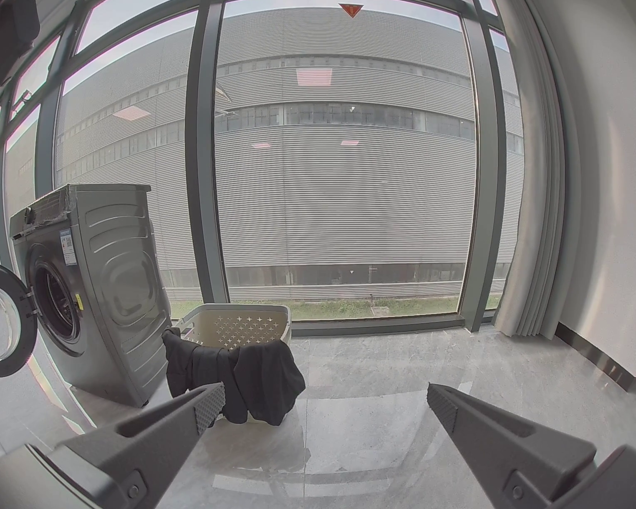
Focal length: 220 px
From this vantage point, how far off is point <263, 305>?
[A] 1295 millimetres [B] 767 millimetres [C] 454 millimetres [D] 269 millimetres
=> B
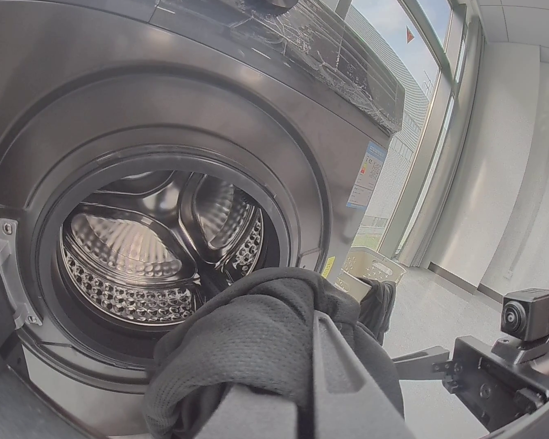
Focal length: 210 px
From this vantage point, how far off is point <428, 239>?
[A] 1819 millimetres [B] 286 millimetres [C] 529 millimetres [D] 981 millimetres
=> A
